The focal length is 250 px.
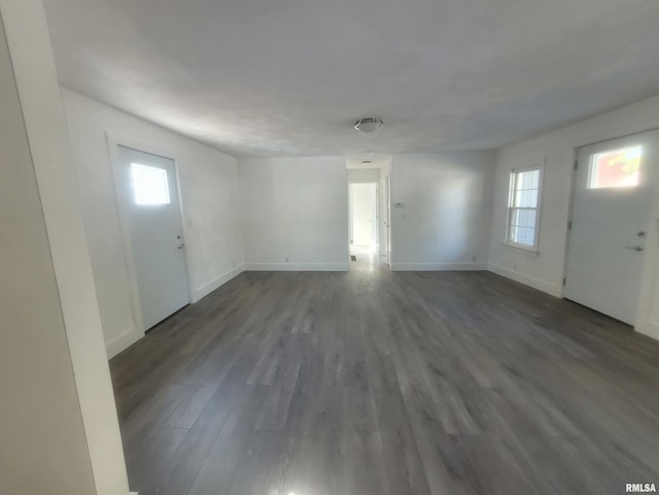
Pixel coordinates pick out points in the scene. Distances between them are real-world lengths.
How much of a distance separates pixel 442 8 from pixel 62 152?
5.98ft

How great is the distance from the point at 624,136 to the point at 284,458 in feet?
15.0

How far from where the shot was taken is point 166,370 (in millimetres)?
2234

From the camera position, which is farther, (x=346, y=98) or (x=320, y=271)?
(x=320, y=271)

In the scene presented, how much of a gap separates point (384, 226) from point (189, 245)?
15.7 feet

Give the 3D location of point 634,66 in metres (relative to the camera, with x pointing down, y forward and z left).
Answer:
(-1.38, 1.89, -2.34)

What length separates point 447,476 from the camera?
1325mm

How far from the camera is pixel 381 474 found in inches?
52.8

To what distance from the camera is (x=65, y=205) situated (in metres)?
0.87

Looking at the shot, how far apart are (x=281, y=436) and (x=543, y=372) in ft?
7.20

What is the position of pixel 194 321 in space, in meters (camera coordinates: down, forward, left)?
(0.95, 3.21, 1.75)

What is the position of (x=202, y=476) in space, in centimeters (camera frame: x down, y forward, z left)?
(125, 135, 69)

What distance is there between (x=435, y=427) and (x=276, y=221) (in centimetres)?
462

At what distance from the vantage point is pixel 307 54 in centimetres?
165

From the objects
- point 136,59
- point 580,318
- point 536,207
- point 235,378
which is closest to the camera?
point 136,59

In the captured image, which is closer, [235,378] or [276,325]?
[235,378]

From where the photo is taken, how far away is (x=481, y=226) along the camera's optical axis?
5156mm

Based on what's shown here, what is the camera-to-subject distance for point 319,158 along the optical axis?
17.0 ft

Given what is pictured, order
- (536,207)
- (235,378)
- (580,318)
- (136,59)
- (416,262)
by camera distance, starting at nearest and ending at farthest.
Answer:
(136,59) < (235,378) < (580,318) < (536,207) < (416,262)

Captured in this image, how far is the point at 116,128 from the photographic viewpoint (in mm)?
2516

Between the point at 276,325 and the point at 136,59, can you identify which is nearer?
the point at 136,59

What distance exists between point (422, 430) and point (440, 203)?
4469mm

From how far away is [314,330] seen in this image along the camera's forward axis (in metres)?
2.92
